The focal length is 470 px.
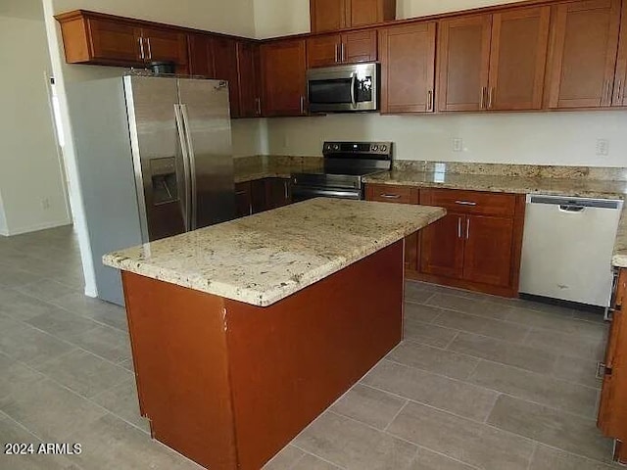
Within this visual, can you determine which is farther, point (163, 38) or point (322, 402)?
point (163, 38)

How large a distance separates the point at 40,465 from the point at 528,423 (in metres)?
2.15

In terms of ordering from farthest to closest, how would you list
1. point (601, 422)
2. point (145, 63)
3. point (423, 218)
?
point (145, 63), point (423, 218), point (601, 422)

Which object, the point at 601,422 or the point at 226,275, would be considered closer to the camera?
the point at 226,275

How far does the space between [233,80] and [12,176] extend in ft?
11.0

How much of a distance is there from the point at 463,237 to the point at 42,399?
118 inches

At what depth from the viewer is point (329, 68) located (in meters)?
4.24

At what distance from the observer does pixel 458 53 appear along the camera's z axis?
362cm

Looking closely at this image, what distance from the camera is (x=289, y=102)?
4656 millimetres

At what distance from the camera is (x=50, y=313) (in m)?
3.54

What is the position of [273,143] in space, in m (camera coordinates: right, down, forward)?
(-0.46, -1.06, 5.37)

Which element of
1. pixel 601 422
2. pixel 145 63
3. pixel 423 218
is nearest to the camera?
pixel 601 422

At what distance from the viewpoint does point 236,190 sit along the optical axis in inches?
177

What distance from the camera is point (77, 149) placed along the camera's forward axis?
361cm

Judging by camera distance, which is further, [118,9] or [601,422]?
[118,9]

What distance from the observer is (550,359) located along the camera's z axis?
8.88ft

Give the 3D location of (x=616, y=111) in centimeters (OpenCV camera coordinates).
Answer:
(220, -90, 338)

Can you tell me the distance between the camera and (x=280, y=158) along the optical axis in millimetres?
5332

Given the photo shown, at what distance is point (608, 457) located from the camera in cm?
191

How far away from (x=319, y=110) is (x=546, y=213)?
86.4 inches

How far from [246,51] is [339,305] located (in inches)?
131

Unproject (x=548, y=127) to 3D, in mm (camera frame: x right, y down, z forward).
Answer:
(1855, -848, 3684)

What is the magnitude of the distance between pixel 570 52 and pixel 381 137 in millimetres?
1764
